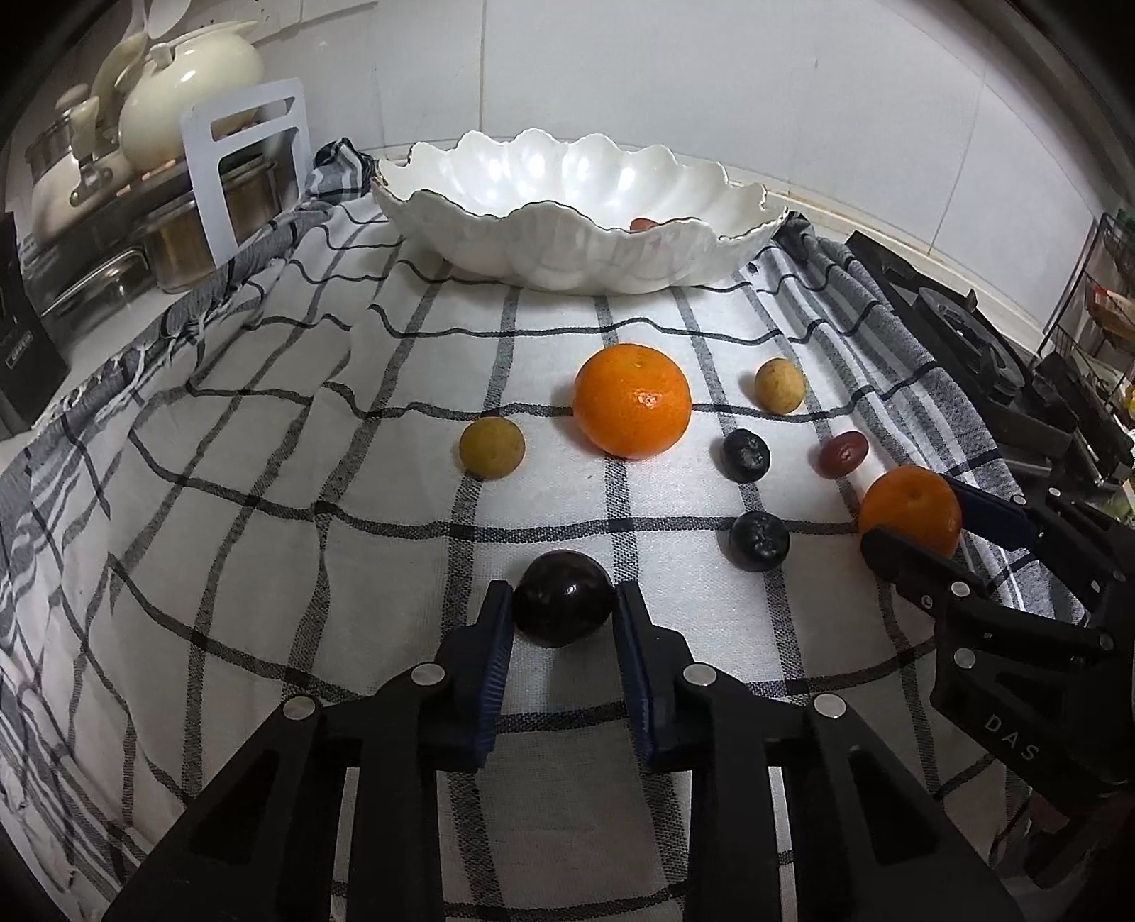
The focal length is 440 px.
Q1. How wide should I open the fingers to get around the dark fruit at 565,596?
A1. 1.0 in

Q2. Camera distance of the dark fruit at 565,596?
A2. 4.4 in

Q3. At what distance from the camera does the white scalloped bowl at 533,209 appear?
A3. 6.2 in

